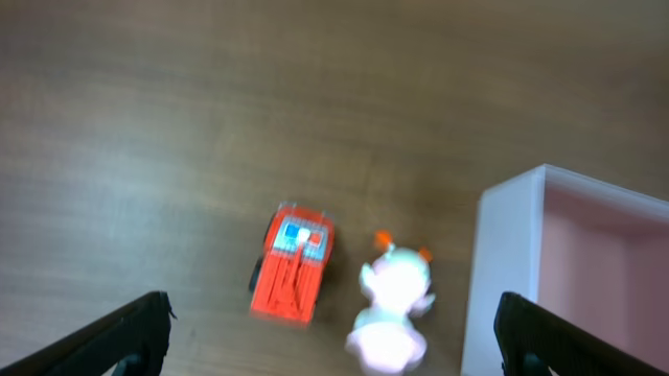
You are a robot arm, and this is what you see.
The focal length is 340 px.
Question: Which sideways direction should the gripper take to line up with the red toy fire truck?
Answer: Left

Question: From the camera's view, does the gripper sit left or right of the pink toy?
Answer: Left

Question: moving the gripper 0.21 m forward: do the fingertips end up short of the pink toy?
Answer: No

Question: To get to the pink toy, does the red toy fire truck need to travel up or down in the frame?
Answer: Down

